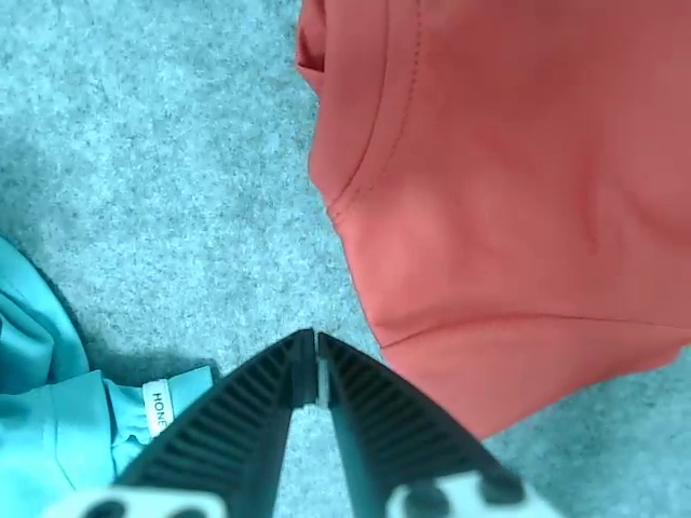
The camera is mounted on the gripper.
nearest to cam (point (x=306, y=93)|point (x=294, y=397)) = point (x=294, y=397)
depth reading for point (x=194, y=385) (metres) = 0.209
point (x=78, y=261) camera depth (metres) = 0.200
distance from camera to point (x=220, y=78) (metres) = 0.176
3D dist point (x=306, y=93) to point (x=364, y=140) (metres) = 0.028
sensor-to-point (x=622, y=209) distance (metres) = 0.192
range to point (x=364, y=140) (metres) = 0.177
